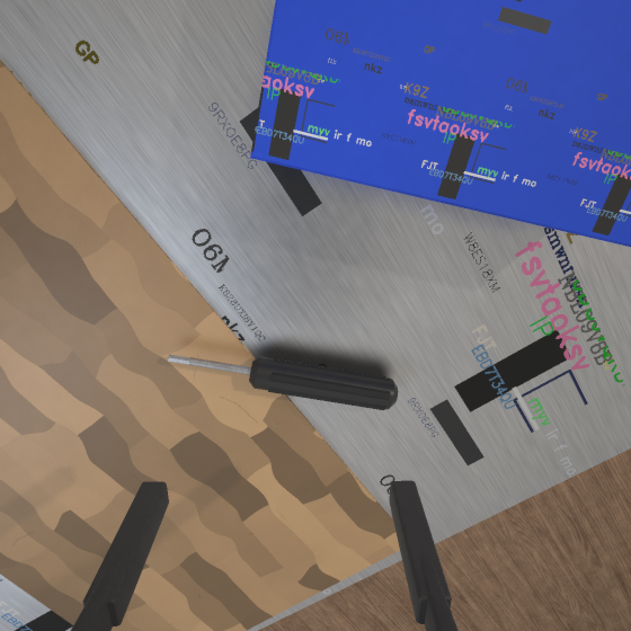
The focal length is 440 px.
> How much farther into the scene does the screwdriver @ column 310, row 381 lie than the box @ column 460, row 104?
0.075 meters.
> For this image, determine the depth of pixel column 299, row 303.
0.212 meters.
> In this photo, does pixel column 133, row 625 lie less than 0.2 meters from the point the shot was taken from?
No.
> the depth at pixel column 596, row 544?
1.568 meters.
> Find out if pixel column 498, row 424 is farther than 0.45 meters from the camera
No.
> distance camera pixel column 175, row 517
0.257 meters.
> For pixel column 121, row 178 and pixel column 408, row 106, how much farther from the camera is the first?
0.056 meters.
